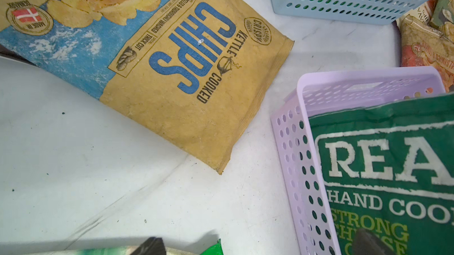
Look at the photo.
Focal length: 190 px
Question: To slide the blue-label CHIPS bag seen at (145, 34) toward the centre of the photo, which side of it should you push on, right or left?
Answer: left

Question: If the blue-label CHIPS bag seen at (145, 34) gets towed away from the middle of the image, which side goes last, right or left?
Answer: right

